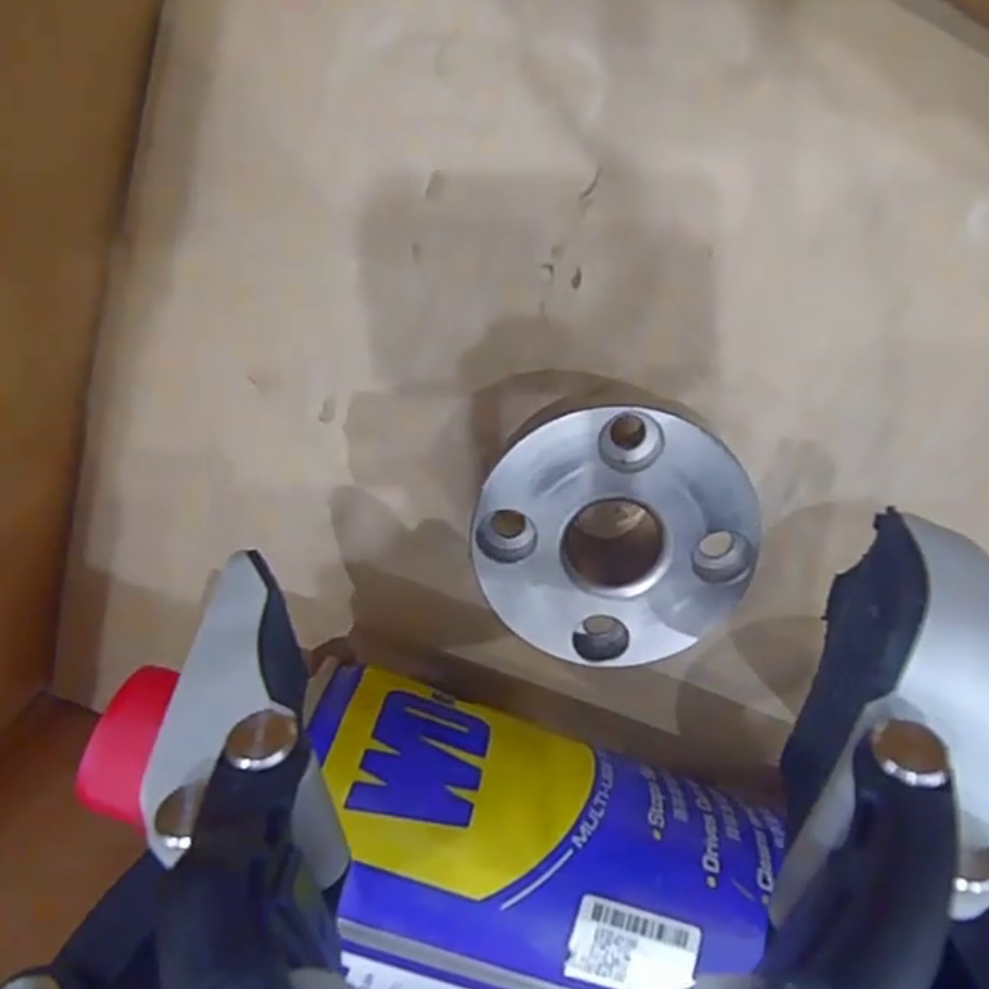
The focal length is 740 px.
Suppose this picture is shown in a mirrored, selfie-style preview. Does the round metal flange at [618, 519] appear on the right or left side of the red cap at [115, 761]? Left
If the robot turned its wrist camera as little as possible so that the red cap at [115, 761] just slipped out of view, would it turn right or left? Right
